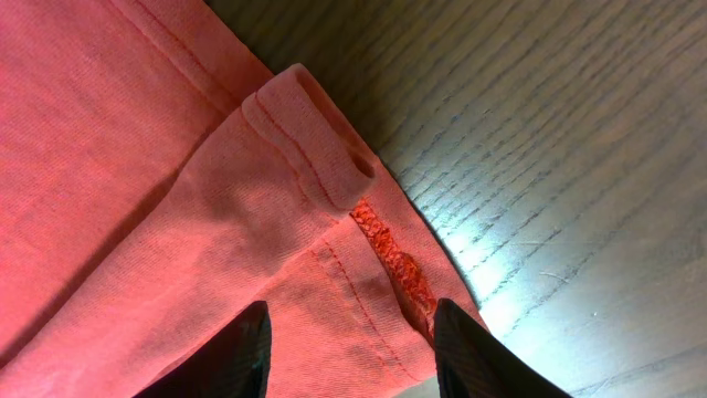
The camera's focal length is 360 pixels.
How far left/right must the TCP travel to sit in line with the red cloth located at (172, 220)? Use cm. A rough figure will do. 6cm left
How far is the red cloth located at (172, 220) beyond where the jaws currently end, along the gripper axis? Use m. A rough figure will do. about 0.03m
